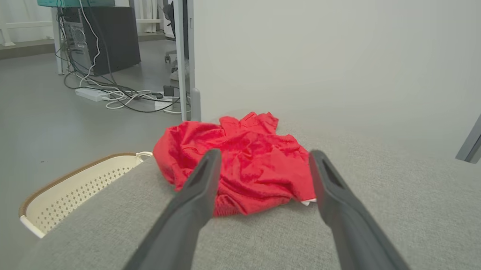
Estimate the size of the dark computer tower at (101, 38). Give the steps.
Real span ≈ 46.1 cm
Edge pixels: (99, 7), (104, 74)
Span in pixels = sqrt((104 - 99)^2 + (74 - 7)^2) = 67 px
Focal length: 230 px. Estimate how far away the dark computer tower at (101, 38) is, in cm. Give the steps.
Depth = focal length * real span / span in pixels = 230 * 46.1 / 67 = 158.3 cm
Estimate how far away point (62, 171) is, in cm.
81.5
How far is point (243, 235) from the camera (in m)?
0.234
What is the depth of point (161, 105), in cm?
134.8
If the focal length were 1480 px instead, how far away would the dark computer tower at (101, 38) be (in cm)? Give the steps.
Depth = focal length * real span / span in pixels = 1480 * 46.1 / 67 = 1018.3 cm
